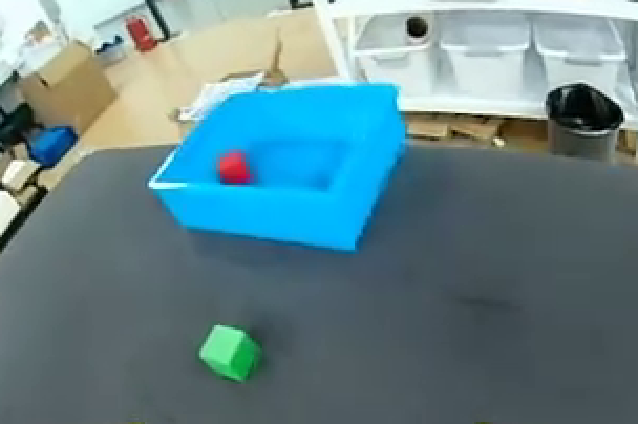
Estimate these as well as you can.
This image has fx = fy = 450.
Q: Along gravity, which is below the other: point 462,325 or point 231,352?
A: Point 462,325
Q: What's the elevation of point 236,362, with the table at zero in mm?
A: 18 mm
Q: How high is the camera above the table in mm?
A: 281 mm
